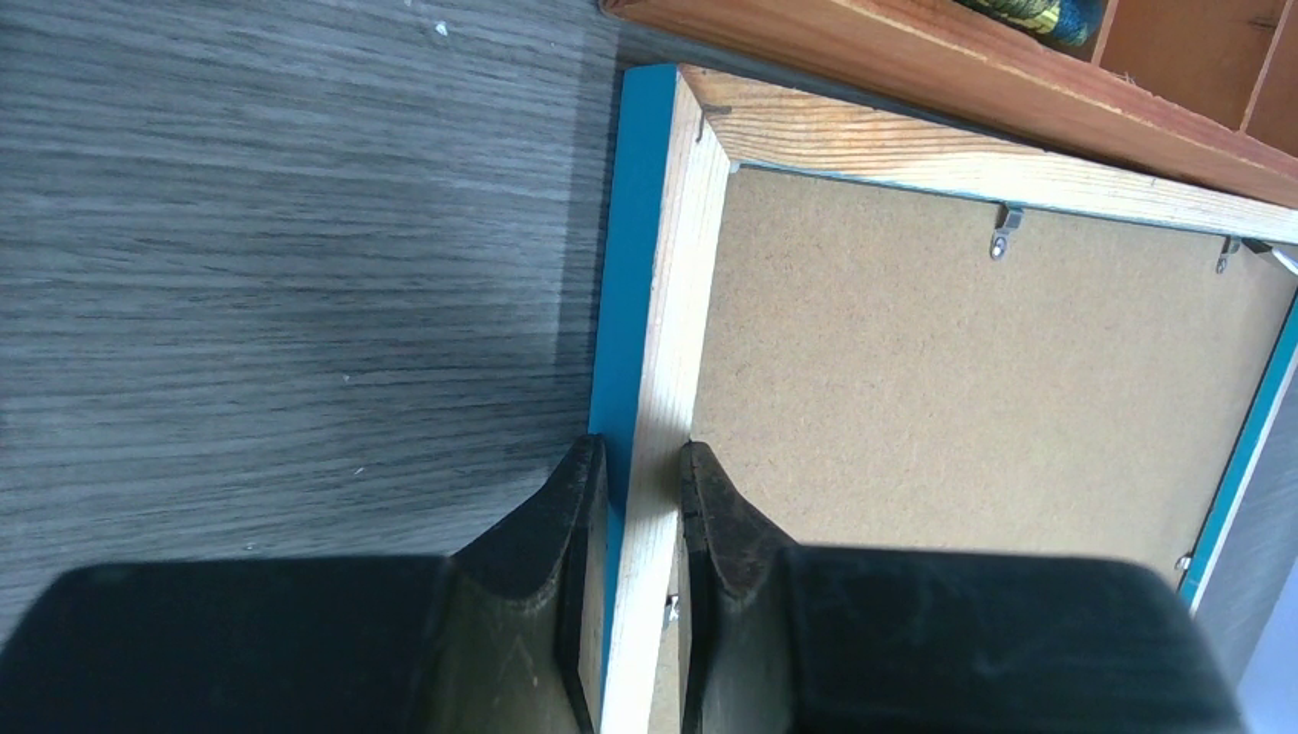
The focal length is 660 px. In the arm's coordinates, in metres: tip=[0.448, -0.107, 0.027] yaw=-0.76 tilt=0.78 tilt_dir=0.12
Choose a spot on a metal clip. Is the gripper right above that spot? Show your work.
Metal clip: pixel (1012, 213)
Where the gripper would land: (637, 450)
Offset right in the picture: about 0.128 m
Offset up in the picture: about 0.048 m
Picture right, in the arm's axes = (cos(yaw), sin(yaw)) = (cos(-0.76), sin(-0.76)) = (0.725, -0.689)
Picture up, in the arm's axes = (-sin(yaw), cos(yaw)) = (0.689, 0.725)
Move = offset right * picture right + offset up * picture up = 0.128 * (0.725, -0.689) + 0.048 * (0.689, 0.725) = (0.126, -0.053) m
Target = tip + move = (0.448, -0.107) + (0.126, -0.053) = (0.574, -0.160) m
Length of the move = sqrt(0.126^2 + (-0.053)^2) = 0.137 m
Lined up (within 0.02 m)? 0.137 >= 0.02, so no
